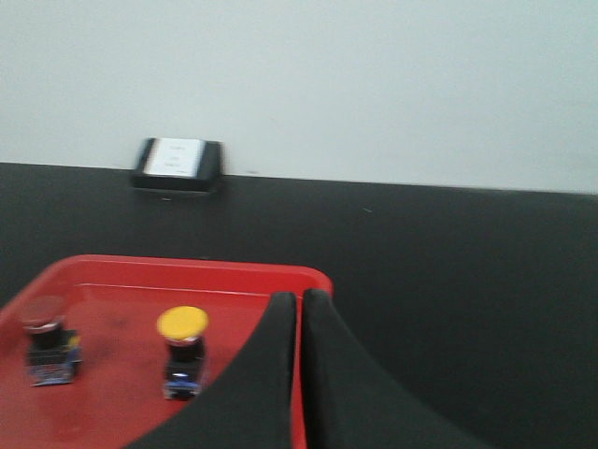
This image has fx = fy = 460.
1. Need depth of the yellow-capped switch at (181, 350) from the camera. I need it in millimetres.
394
2. Need depth of the surface at (278, 287) from the camera. I need it in millimetres.
547
3. Need depth of the socket box at (176, 162) from the camera. I need it in millimetres.
846
